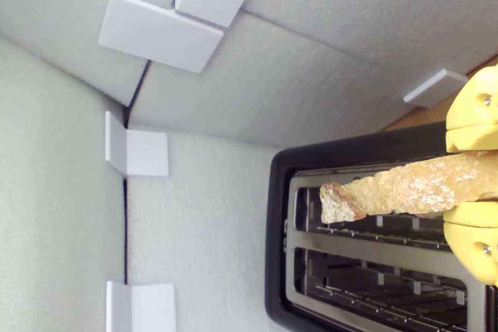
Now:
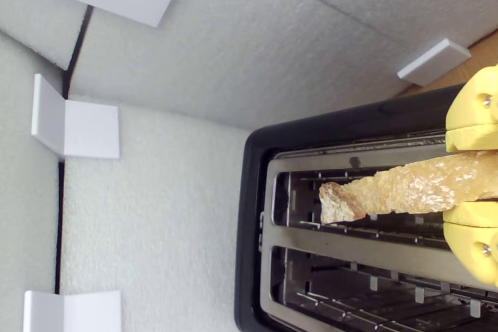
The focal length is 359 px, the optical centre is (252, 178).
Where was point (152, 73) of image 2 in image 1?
[195, 107]
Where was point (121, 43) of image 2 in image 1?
[172, 85]
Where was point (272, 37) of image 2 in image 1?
[292, 75]
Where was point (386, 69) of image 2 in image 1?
[392, 95]
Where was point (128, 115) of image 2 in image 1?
[175, 139]
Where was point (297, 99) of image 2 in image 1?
[315, 121]
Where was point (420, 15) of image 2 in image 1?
[417, 52]
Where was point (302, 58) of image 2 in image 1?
[319, 89]
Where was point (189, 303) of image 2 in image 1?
[227, 295]
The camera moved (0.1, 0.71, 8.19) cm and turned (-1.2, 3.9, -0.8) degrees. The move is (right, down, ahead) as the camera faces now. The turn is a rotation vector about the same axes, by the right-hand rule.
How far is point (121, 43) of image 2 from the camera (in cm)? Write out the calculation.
Match in image 1: (172, 85)
Lens distortion: small
Corrected for the turn = (172, 85) rotated by (1.2, -3.9, 0.8) degrees = (147, 74)
Shift in y = 74 - 43 = 31 px
Pixels from centre = 74 - 178 = -104 px
Depth = (focal length × move down - pixels from centre × move ahead) / shift = (359 × 0.71 - (-104) × 8.19) / 31 = (254.89 - (-851.76)) / 31 = 1106.65 / 31 = 35.7 cm
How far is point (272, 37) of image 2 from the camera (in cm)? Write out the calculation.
Match in image 1: (292, 75)
Lens distortion: small
Corrected for the turn = (292, 75) rotated by (1.2, -3.9, 0.8) degrees = (269, 68)
Shift in y = 68 - 37 = 31 px
Pixels from centre = 68 - 178 = -110 px
Depth = (focal length × move down - pixels from centre × move ahead) / shift = (359 × 0.71 - (-110) × 8.19) / 31 = (254.89 - (-900.9)) / 31 = 1155.79 / 31 = 37.3 cm
